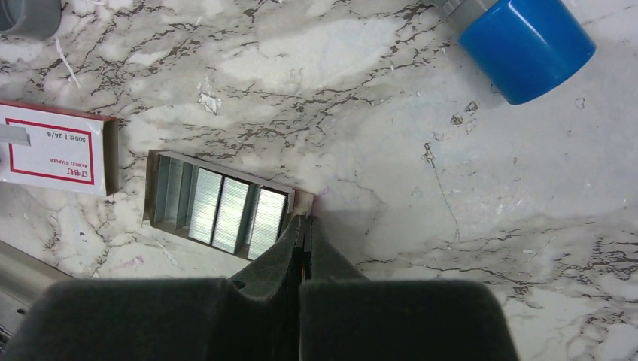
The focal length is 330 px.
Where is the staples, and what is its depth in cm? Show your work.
Pixel: (226, 210)
Opposite edges: (217, 212), (242, 218)
Size in the image = √((242 - 217)² + (218 - 212)²) = 26 px
Real size ≈ 1.3 cm
Distance = focal length · real size / size in the image = 330 · 1.3 / 26 = 16.5 cm
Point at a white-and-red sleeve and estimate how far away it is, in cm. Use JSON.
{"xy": [53, 147], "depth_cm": 16.1}
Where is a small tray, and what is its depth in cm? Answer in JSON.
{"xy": [167, 198], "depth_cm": 16.5}
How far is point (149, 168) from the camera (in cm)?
16.2
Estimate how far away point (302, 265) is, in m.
0.096
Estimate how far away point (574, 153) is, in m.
0.122
